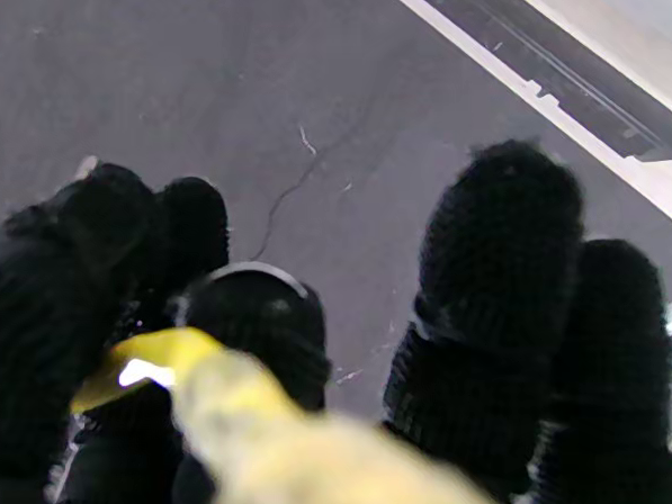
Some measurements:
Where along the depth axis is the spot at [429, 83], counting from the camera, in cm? About 58.1 cm.
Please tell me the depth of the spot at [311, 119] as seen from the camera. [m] Roughly 0.606 m from the viewpoint.
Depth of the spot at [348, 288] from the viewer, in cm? I'd estimate 62.2 cm.
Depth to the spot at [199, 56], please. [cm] The depth is 62.1 cm.
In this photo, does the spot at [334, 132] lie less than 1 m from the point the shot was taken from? Yes
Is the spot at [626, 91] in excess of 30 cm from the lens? Yes
